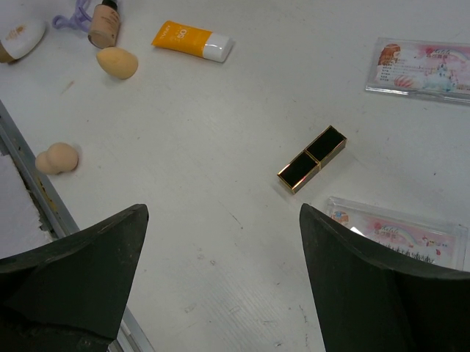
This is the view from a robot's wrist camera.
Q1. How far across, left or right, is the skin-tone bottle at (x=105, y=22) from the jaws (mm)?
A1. left: 185

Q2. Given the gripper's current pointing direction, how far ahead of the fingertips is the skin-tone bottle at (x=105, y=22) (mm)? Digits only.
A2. 356

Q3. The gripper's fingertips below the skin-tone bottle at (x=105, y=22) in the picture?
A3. yes

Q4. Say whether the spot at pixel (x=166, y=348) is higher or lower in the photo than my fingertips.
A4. lower

